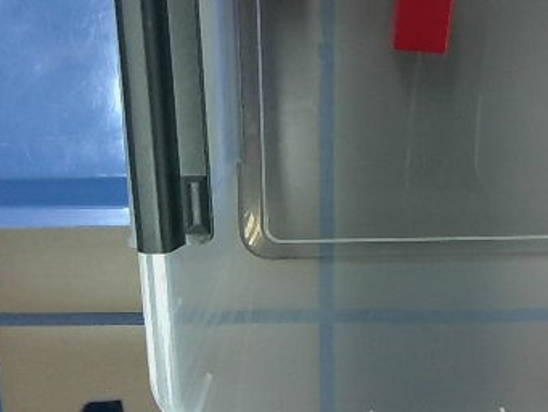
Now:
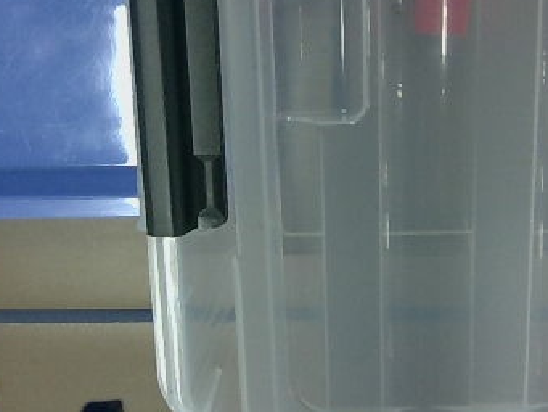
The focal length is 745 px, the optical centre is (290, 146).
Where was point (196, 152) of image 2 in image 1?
[183, 173]
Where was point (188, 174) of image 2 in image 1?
[176, 195]
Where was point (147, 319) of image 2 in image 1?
[142, 325]
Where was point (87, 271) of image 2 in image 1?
[87, 276]
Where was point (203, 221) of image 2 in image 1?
[190, 237]
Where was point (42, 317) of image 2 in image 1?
[45, 321]
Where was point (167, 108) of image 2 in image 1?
[155, 134]
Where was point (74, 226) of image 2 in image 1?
[74, 233]
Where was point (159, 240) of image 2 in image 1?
[149, 257]
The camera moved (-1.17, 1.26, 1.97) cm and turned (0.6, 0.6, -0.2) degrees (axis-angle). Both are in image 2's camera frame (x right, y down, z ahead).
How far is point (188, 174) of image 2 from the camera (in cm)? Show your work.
Same point in image 1: (176, 195)
Lens distortion: small
Corrected for the turn = (176, 195) rotated by (-0.6, -0.6, 0.2) degrees = (168, 203)
Shift in y = 203 − 174 = 29 px
Pixels from centre = 203 − 146 = 57 px
Depth = (focal length × move down − pixels from centre × move ahead) ÷ shift = (745 × 1.26 − 57 × 1.97) ÷ 29 = (938.7 − 112.29) ÷ 29 = 826.41 ÷ 29 = 28.5 cm
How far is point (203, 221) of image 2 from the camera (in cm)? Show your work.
Same point in image 1: (190, 237)
Lens distortion: small
Corrected for the turn = (190, 237) rotated by (-0.6, -0.6, 0.2) degrees = (182, 245)
Shift in y = 245 − 221 = 24 px
Pixels from centre = 245 − 146 = 99 px
Depth = (focal length × move down − pixels from centre × move ahead) ÷ shift = (745 × 1.26 − 99 × 1.97) ÷ 24 = (938.7 − 195.03) ÷ 24 = 743.67 ÷ 24 = 31.0 cm
